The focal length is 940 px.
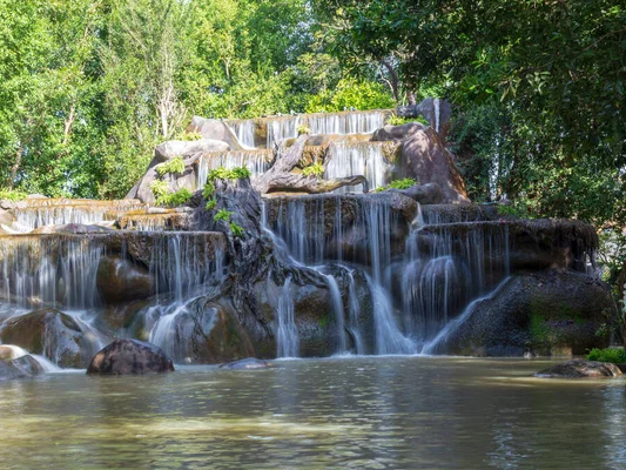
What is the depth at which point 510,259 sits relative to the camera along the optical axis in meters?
23.1

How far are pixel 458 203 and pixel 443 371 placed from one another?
14.2m

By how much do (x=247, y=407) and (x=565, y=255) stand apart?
49.7 ft

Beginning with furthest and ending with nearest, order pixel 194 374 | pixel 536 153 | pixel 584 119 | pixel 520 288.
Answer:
pixel 536 153, pixel 520 288, pixel 194 374, pixel 584 119

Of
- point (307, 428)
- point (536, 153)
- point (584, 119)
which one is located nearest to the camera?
point (307, 428)

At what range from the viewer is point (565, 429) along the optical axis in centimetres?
763

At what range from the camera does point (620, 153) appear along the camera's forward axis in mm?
10724

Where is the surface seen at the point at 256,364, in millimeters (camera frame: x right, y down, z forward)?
(-1019, 2345, 17024)

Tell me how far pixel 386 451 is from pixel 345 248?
18055 millimetres

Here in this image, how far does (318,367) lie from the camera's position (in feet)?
55.8

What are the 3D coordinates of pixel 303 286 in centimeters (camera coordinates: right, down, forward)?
(-22, 120, 2216)

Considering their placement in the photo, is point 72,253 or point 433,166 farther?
point 433,166

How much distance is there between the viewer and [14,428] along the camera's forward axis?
8206mm

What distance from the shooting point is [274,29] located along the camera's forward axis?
60.2 meters

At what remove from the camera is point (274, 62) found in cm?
5961

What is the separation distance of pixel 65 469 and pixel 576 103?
23.1 ft

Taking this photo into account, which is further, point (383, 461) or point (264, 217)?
point (264, 217)

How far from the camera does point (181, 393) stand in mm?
11784

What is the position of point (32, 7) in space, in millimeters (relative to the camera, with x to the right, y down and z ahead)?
(-9413, -7621, 31534)

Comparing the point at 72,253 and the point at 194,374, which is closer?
the point at 194,374

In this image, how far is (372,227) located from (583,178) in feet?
22.2

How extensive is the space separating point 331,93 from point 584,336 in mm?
30441

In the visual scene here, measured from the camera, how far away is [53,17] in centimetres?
4630
